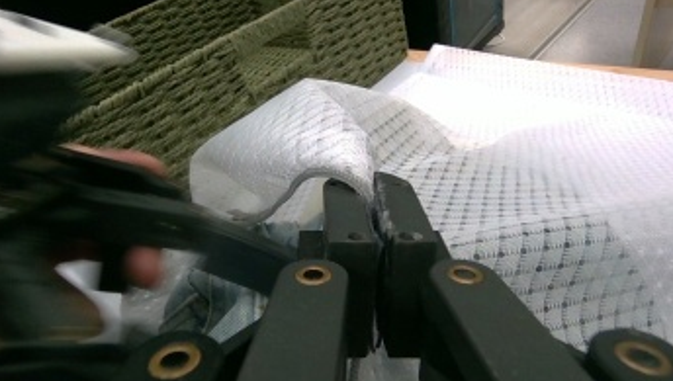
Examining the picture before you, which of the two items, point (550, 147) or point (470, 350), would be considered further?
point (550, 147)

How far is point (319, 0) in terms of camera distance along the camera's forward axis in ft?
1.245

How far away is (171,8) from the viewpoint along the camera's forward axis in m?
0.530

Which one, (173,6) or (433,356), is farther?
(173,6)

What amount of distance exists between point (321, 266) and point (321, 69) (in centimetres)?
35.1

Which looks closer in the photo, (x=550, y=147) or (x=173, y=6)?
(x=550, y=147)

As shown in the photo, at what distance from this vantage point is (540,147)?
0.313 m

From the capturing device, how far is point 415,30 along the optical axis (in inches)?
62.43

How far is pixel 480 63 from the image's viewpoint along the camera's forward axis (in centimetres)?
43.1

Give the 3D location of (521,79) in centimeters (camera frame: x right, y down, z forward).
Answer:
(17.4, -10.5, 39.9)

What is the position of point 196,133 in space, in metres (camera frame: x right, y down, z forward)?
(-0.106, -0.043, 0.324)

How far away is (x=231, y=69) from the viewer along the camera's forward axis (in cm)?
33.1

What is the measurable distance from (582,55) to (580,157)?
170.9 cm

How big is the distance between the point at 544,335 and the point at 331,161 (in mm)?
72

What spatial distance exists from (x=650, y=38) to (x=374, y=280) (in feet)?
5.416

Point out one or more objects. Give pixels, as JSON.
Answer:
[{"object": "mesh bag", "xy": [562, 157]}]

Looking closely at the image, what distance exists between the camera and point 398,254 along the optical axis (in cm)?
8.0

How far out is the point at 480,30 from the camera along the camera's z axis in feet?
6.085
